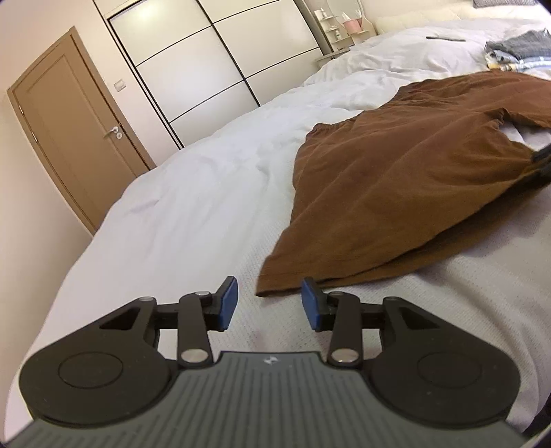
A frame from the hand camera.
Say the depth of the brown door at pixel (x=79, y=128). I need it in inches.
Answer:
66.5 in
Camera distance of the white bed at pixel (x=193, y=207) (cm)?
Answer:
47.1 cm
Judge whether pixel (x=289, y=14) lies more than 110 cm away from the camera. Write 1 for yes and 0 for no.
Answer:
1
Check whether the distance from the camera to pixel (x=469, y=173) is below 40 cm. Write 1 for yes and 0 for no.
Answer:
1
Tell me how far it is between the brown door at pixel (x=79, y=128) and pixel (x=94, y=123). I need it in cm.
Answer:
15.9 cm
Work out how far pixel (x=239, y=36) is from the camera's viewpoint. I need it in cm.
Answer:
184.9 cm
